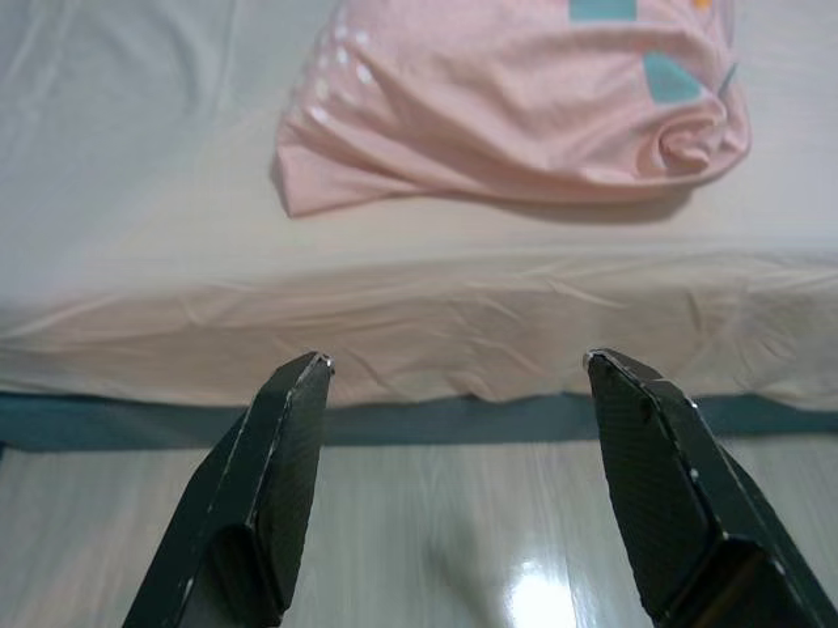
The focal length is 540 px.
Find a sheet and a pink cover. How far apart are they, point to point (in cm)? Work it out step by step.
Sheet: pixel (161, 280), depth ≈ 46.4 cm
Pink cover: pixel (542, 101), depth ≈ 39.0 cm
Gap across the image ≈ 34.0 cm
Depth gap = 46.4 - 39.0 = 7.4 cm
Straight-line distance = √(gap across the image² + depth gap²) = √(34.0² + 7.4²) = 34.8 cm
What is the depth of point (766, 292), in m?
0.463
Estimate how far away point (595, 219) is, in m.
0.457
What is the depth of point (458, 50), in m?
0.390
